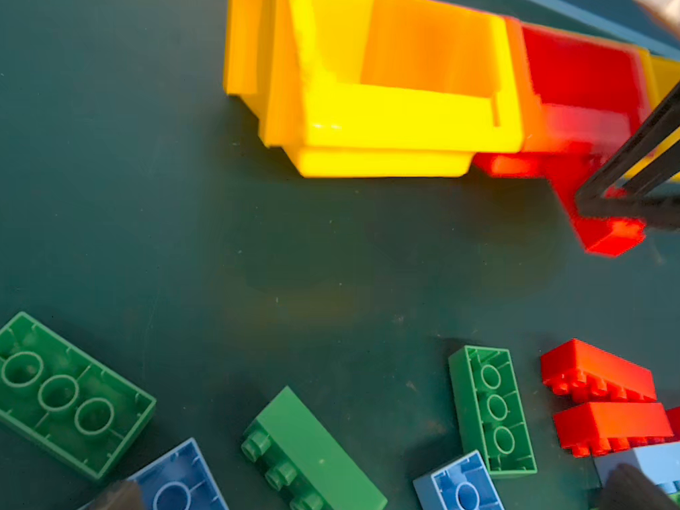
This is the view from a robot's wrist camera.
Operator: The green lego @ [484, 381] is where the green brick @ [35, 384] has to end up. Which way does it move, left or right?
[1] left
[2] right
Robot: 2
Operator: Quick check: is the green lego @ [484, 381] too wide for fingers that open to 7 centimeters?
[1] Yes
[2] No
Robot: 2
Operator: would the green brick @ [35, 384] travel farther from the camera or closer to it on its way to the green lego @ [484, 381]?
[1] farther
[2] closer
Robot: 1
